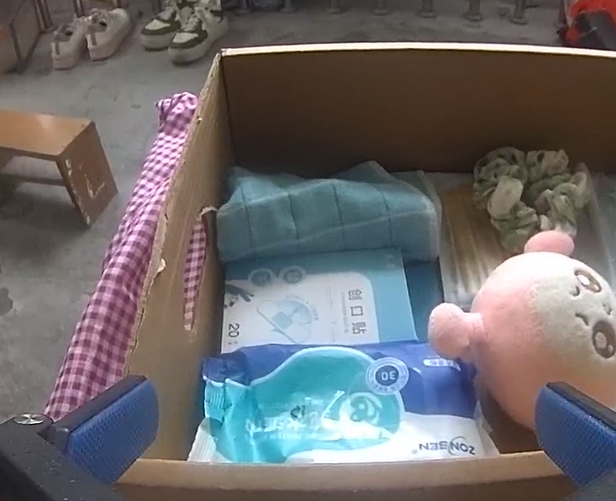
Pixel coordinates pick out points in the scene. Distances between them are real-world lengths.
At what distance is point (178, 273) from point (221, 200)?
105 mm

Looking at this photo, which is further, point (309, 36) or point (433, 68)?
point (309, 36)

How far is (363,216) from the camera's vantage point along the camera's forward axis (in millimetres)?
343

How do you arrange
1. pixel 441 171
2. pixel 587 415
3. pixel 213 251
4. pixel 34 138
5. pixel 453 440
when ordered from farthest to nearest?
pixel 34 138
pixel 441 171
pixel 213 251
pixel 453 440
pixel 587 415

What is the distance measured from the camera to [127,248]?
35.8 centimetres

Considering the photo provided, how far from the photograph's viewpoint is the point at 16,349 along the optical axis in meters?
0.92

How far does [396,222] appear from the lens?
343mm

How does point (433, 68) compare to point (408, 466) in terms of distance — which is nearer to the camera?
point (408, 466)

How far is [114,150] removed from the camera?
1.28 m

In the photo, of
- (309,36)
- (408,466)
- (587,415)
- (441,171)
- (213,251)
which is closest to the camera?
(587,415)

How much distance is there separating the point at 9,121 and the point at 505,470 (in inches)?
46.57

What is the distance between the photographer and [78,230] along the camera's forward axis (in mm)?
1112

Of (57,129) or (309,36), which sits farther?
(309,36)

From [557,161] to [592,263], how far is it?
72 millimetres

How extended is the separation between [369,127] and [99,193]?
867mm

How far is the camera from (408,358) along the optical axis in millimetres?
280

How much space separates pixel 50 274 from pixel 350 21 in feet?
3.70

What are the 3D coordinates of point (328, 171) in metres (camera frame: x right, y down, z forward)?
(0.014, -0.055, 0.410)

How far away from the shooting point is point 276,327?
31.9cm

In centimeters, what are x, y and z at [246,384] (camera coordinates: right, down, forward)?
(-3.1, 6.6, 28.5)

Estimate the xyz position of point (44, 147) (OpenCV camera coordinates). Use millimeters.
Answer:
(-492, -189, 1007)

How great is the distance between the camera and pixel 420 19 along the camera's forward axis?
5.420ft

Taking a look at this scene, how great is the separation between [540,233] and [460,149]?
103mm
